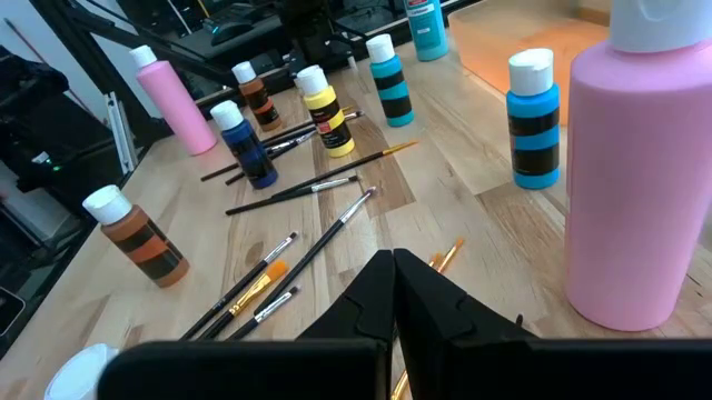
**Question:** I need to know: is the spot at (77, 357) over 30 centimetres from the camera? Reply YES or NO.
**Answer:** NO

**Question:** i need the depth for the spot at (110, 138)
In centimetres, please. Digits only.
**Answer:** 74.0

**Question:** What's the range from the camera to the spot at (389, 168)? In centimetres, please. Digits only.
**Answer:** 36.9

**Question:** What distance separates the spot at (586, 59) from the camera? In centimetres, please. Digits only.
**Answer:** 13.1

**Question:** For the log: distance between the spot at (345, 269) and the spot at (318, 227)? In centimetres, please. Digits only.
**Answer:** 6.5

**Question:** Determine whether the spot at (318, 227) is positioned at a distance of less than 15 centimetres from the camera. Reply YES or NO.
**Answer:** NO

